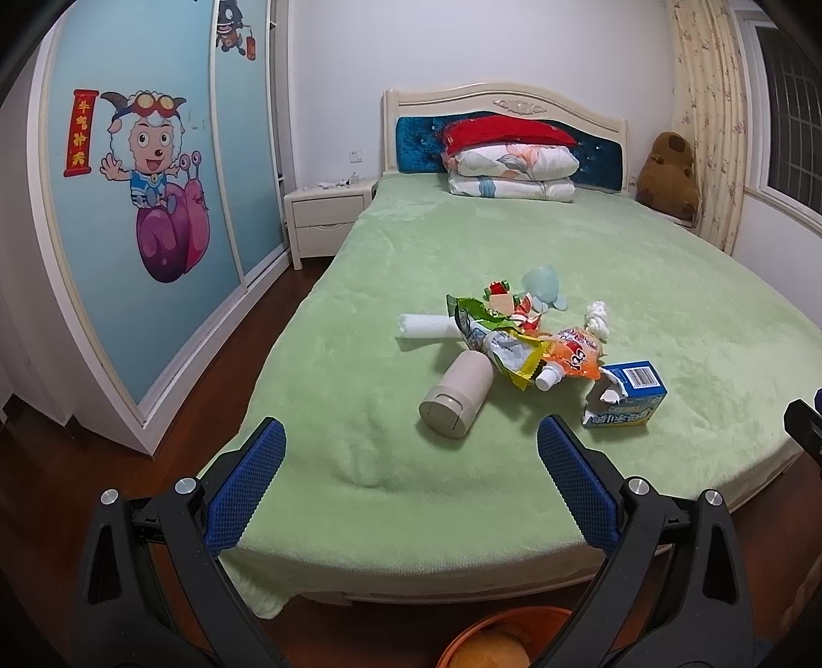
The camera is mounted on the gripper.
If the brown plush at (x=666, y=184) were knocked straight sideways toward the closer of the photo's left and right edges, which edge would it head for, left or right?
right

A gripper sweeps horizontally across the image from the right edge to the left edge. Which does it pass first, the white tissue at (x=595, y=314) or the beige bottle at (x=452, y=404)?
the white tissue

Which side of the white roll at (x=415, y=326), left or right in the camera view, faces away from the brown plush?
left

If your gaze crosses the photo side to side and lands on the white roll later than the white tissue, which edge is it heading toward, left or right?
left

After exchanging the positions of the brown plush and the white tissue, would the camera see the white tissue as the nearer of the two?
no

